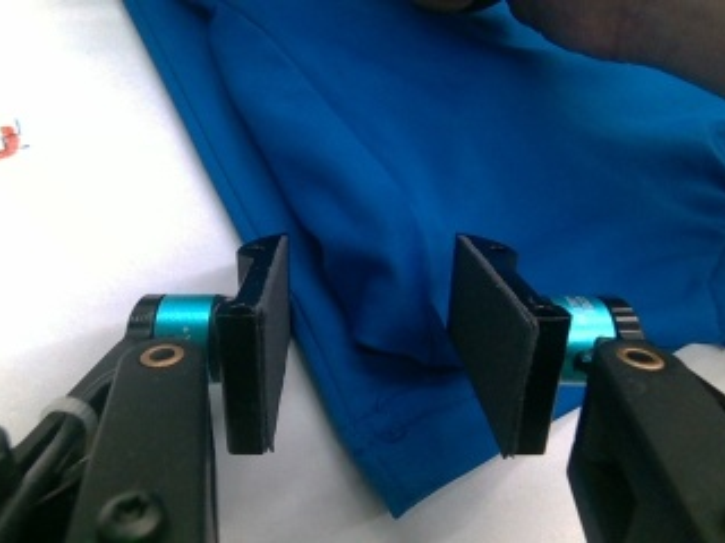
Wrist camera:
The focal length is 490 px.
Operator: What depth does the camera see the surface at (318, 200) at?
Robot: 4.7 inches
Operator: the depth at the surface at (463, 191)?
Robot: 6.1 inches
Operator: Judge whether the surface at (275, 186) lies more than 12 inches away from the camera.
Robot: no
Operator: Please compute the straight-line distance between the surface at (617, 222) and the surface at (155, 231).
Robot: 5.9 inches
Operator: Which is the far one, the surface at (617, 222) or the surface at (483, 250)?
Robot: the surface at (617, 222)
